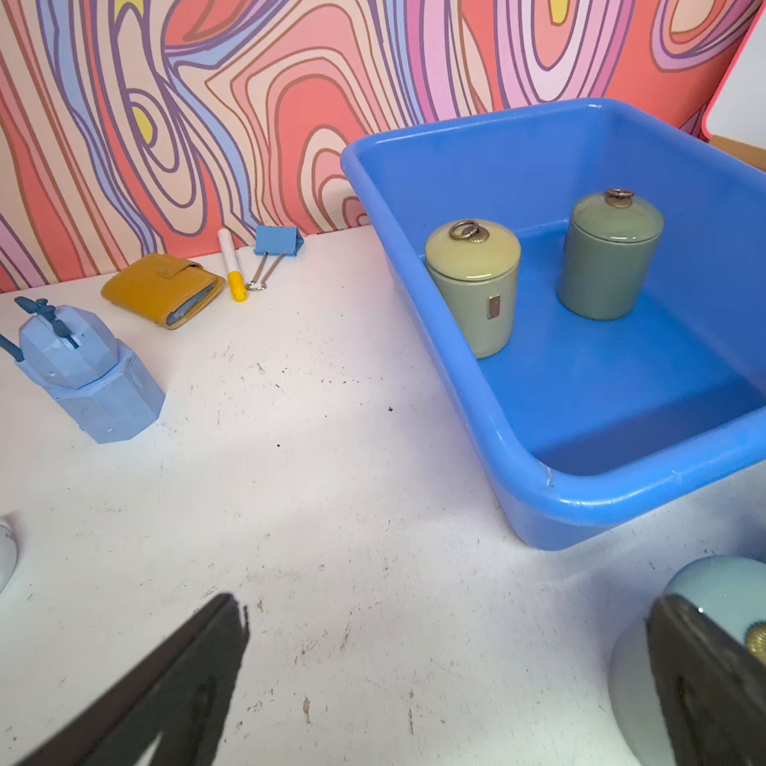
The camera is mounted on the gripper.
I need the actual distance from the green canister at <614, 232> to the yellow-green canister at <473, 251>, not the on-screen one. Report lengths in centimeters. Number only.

12.7

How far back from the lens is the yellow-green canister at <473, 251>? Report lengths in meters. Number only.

0.334

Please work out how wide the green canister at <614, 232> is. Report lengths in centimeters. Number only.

7.6

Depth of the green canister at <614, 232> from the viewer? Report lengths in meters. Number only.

0.363

